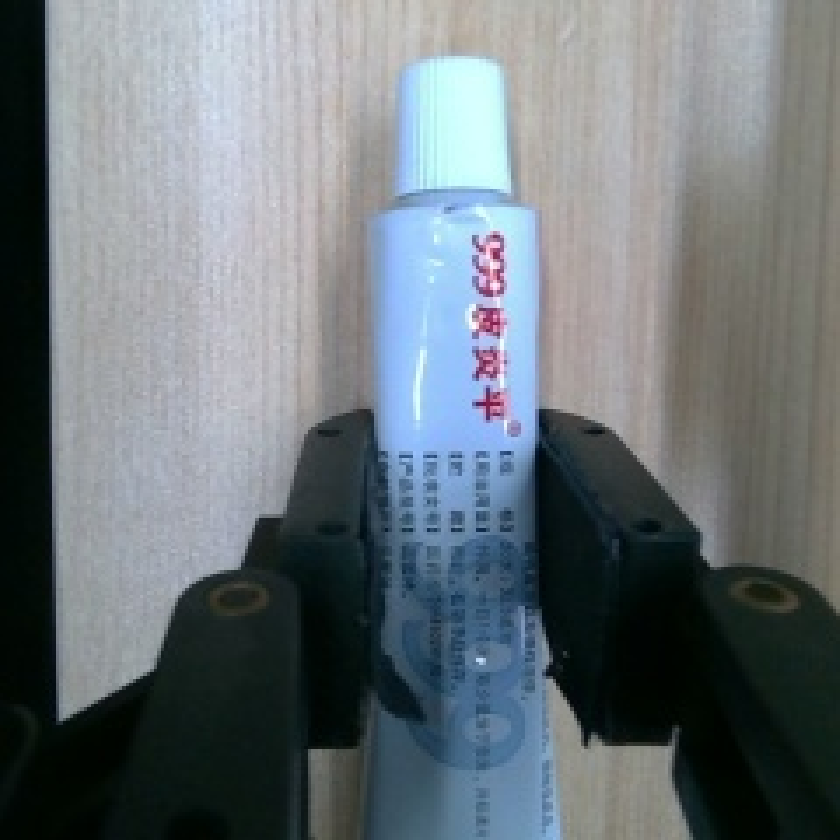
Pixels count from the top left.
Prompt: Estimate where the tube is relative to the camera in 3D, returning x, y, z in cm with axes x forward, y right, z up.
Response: [8.1, 0.7, 0.2]

